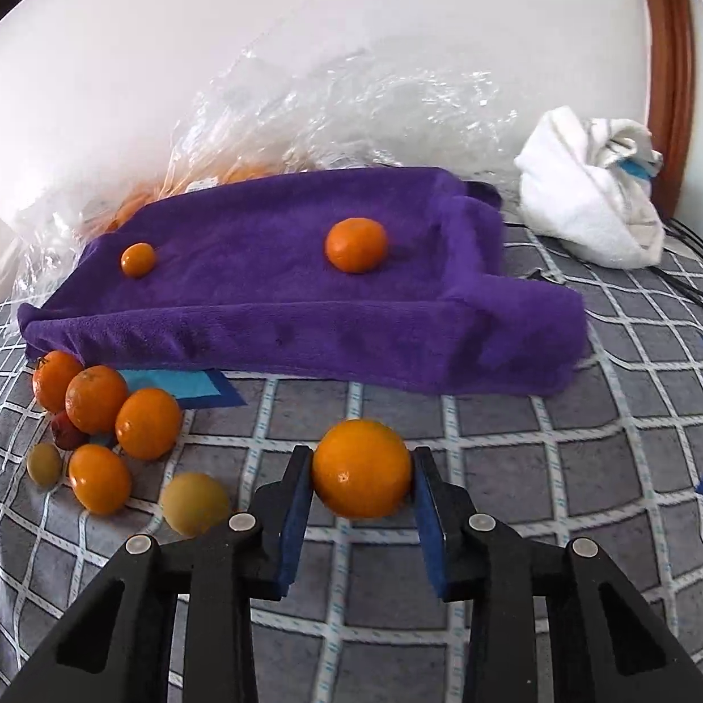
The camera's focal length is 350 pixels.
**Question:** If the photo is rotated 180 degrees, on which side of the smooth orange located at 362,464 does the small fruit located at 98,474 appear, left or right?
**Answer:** Right

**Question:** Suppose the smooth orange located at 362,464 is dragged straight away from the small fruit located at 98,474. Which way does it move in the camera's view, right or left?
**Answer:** Right

